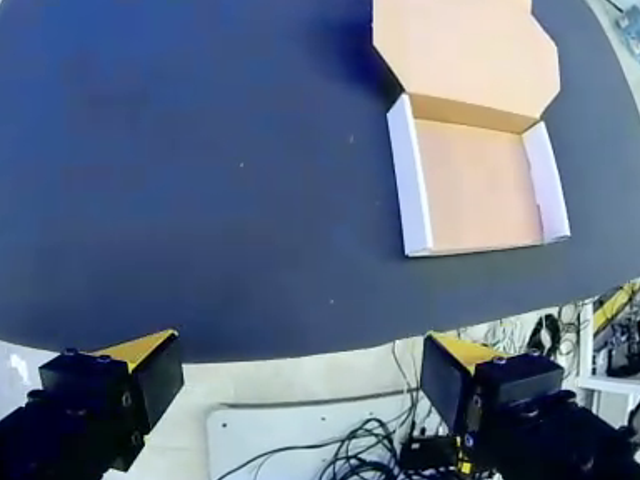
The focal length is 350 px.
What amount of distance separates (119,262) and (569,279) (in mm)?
491

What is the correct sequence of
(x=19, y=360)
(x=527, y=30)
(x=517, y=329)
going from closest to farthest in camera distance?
(x=527, y=30), (x=19, y=360), (x=517, y=329)

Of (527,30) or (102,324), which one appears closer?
(102,324)

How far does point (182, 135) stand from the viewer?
10.94 inches

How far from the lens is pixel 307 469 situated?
2.863 ft

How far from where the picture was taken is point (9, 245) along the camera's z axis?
224mm

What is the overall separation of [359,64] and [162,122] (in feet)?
0.67

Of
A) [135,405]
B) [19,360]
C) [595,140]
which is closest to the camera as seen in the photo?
[135,405]

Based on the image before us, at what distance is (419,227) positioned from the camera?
281 millimetres

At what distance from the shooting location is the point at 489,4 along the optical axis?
28.8cm

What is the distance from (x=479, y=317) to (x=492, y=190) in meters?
0.13

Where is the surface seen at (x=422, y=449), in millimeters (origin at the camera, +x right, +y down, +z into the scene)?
(329, 668, 943)

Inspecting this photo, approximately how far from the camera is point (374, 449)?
0.92 m

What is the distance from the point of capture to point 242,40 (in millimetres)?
304

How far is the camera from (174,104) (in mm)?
279

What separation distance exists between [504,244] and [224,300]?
0.896 feet

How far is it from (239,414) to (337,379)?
31.3 centimetres

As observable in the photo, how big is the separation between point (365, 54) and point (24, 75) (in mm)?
374

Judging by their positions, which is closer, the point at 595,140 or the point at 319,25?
the point at 319,25

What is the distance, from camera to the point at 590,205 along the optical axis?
15.50 inches

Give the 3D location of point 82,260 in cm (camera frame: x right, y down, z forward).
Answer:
(-19.5, 2.1, 24.3)

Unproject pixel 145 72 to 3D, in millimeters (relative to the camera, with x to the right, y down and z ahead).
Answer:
(-164, -157, 276)

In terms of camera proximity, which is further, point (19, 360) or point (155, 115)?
point (19, 360)
